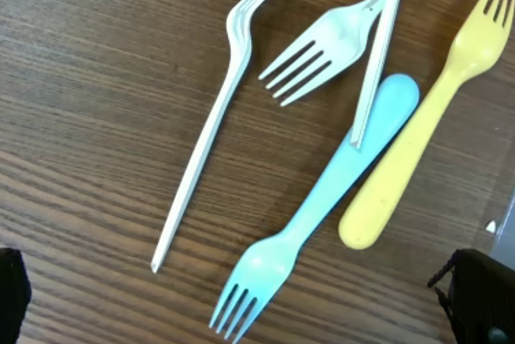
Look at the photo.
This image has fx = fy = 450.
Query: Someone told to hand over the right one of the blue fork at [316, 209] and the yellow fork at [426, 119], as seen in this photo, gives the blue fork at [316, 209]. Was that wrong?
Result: yes
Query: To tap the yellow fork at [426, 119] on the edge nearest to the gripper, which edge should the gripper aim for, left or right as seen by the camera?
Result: left
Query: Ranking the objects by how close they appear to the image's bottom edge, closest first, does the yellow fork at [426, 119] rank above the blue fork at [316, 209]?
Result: no
